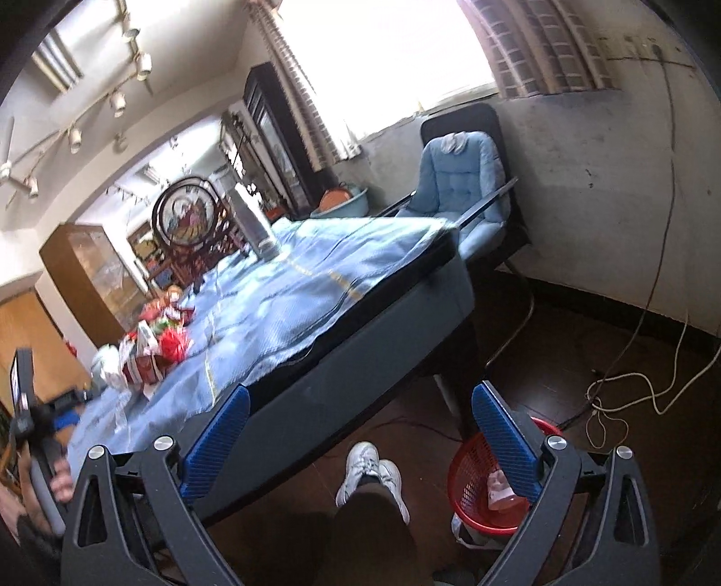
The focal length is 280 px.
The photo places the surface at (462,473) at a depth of 15.6 inches.
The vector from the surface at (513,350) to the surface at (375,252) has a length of 37.4 inches.
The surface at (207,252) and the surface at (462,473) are 36.1 inches apart.
